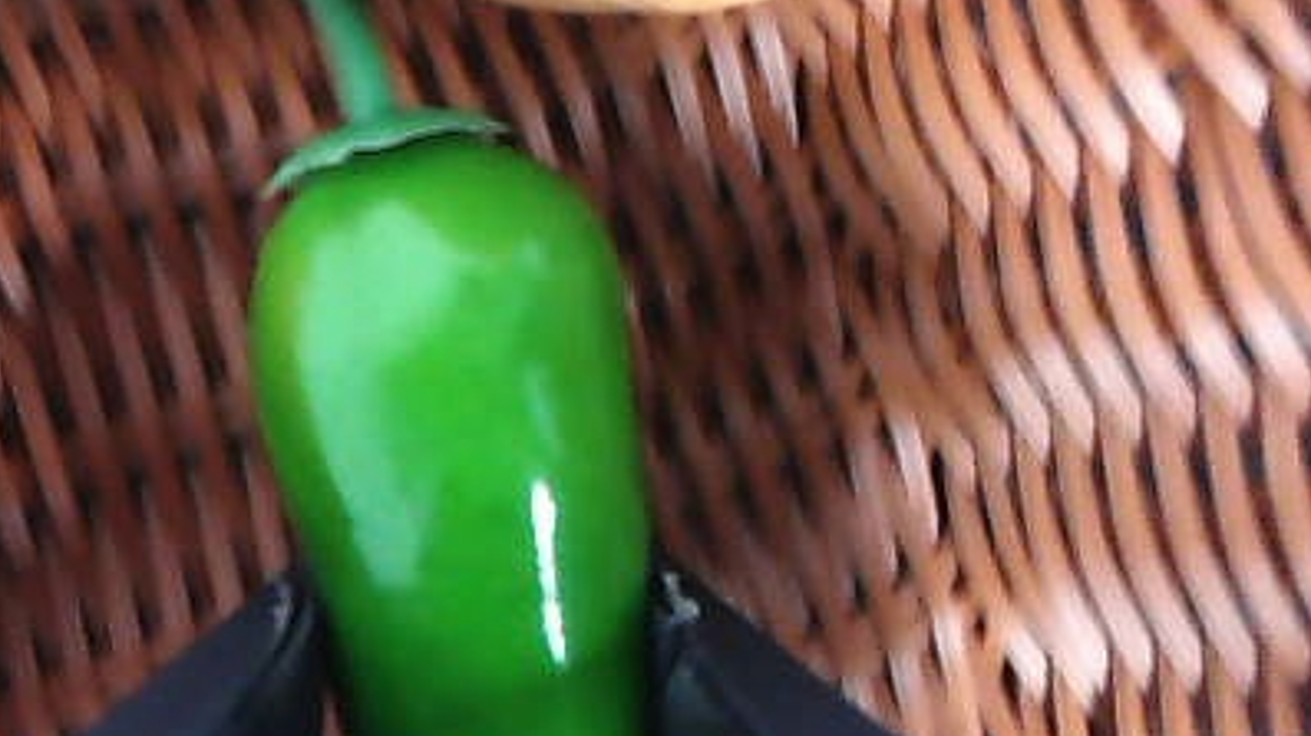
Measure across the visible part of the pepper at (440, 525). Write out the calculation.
True size ≈ 2.8 cm
Endpoints: (301, 542), (649, 501)
Size in pixels = sqrt((649 - 301)^2 + (542 - 501)^2) = 350 px
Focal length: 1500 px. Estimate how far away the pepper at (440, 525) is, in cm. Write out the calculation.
Distance from the camera = focal length * true size / size in pixels = 1500 * 2.8 / 350 = 12.0 cm
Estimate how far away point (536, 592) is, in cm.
11.2
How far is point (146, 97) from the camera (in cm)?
16.1
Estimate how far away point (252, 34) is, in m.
0.16
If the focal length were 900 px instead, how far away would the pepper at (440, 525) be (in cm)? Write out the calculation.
Distance from the camera = focal length * true size / size in pixels = 900 * 2.8 / 350 = 7.2 cm
